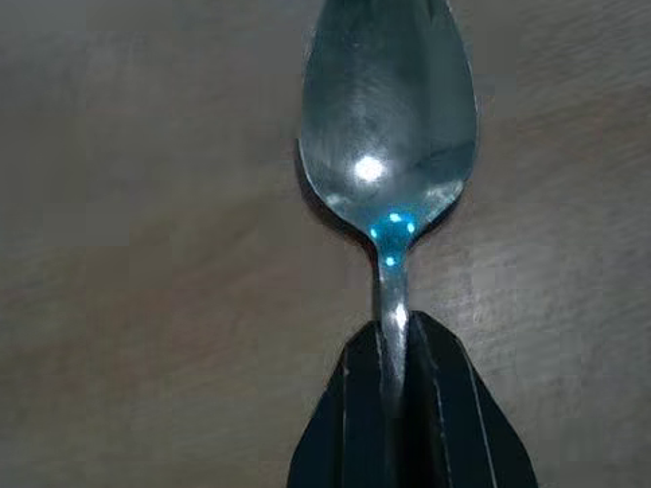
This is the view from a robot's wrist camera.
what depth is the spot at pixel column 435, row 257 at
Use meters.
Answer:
0.110
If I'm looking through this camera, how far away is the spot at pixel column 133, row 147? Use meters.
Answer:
0.134
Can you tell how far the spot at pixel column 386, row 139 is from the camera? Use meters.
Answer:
0.109
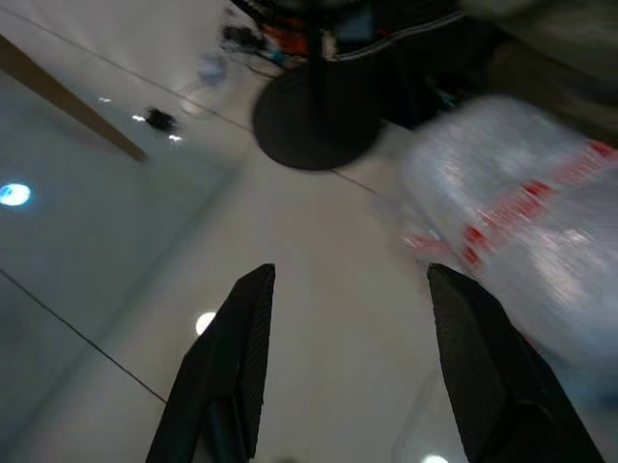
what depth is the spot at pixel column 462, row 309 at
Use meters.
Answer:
0.086
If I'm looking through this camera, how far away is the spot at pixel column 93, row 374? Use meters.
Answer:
0.740
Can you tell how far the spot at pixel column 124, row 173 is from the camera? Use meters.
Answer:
0.876
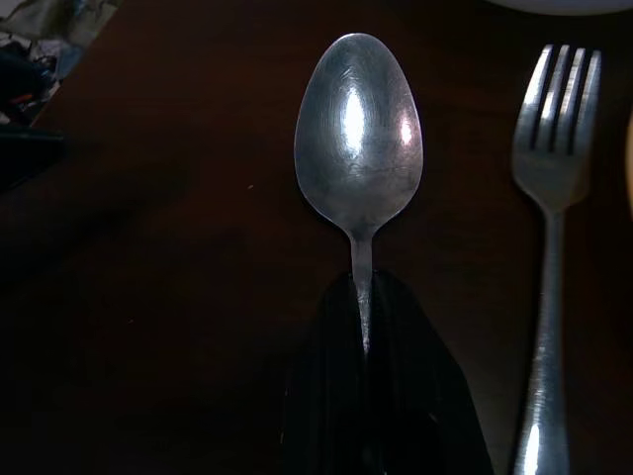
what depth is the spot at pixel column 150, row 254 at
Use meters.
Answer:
0.125
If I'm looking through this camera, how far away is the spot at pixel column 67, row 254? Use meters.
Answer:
0.125
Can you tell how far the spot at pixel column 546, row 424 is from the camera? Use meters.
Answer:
0.092
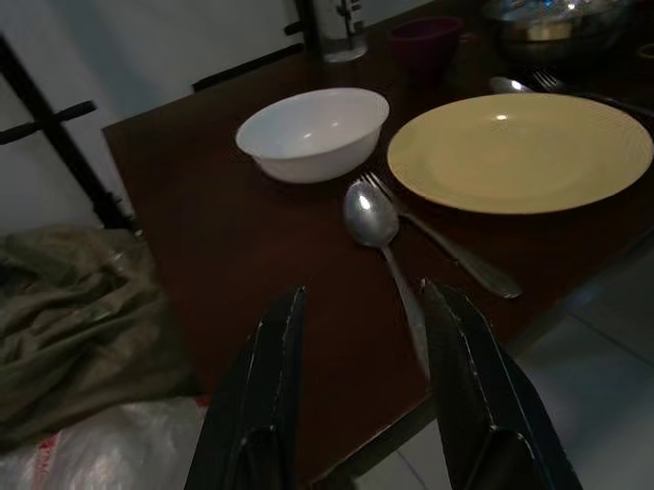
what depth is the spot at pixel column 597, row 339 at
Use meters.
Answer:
0.928
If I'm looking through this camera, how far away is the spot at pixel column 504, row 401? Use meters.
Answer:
0.069
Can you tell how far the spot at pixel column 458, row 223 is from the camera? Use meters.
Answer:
0.322
